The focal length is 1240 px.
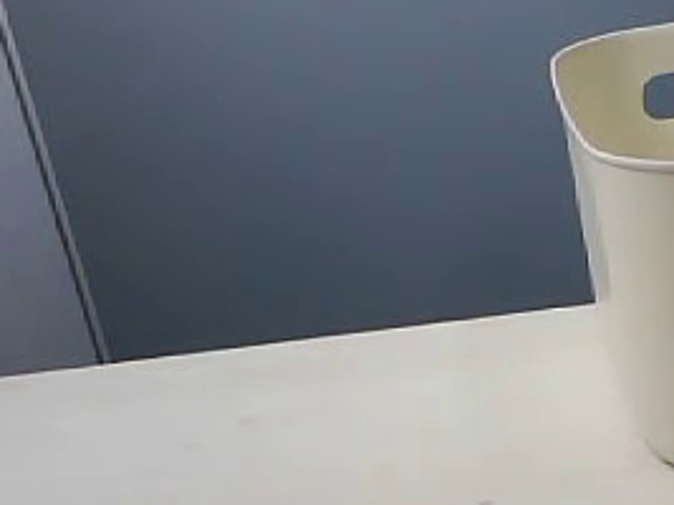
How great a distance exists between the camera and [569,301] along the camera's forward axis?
106.9 centimetres

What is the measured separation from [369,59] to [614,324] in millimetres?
499

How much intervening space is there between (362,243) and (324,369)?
366 millimetres

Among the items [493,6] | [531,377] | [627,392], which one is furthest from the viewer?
[493,6]

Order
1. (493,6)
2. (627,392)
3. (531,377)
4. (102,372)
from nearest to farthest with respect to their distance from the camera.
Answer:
(627,392) < (531,377) < (102,372) < (493,6)

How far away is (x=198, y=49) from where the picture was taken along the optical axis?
3.348ft

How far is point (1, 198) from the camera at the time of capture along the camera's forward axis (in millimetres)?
1083

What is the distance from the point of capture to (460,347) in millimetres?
703

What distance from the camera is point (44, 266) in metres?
1.10

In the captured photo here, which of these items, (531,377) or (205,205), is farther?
(205,205)

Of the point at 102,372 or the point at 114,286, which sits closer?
the point at 102,372

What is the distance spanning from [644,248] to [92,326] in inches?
27.67

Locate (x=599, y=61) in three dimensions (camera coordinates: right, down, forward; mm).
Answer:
(144, -105, 681)

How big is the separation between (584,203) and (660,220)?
0.08 m

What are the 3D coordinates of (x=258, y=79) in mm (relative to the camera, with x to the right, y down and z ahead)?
(-62, -139, 1024)

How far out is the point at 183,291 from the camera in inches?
43.22

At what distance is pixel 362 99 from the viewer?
1.02 metres

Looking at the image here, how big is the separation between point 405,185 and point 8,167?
0.33 metres

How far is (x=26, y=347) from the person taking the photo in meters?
1.12

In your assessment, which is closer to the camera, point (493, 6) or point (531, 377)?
point (531, 377)

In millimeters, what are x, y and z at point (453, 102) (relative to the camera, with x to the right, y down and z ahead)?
(95, -122, 1012)

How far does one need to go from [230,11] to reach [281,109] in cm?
8.6

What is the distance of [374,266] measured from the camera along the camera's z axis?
3.513ft
